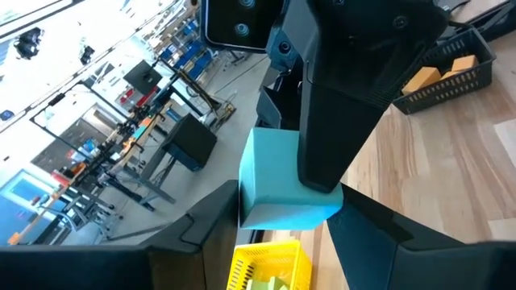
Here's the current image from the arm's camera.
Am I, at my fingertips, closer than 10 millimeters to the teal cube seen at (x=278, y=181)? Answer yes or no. no
